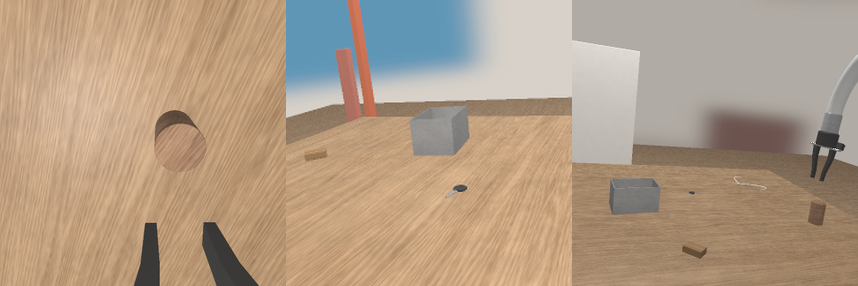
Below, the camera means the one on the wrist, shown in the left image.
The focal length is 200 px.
The Euclidean distance from the gripper fingertips to the cylinder is 90 mm.
